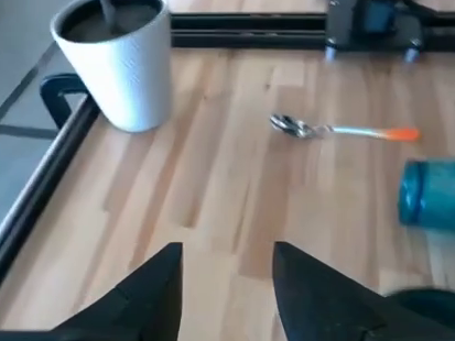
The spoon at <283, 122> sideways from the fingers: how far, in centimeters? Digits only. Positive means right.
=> 9.1
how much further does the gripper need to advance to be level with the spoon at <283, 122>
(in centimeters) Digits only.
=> 34.2
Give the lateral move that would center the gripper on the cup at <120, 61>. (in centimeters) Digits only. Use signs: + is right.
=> -9.5
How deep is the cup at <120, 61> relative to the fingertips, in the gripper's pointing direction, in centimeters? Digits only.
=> 30.7
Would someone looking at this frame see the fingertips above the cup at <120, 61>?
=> no
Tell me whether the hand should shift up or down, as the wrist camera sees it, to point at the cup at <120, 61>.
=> up
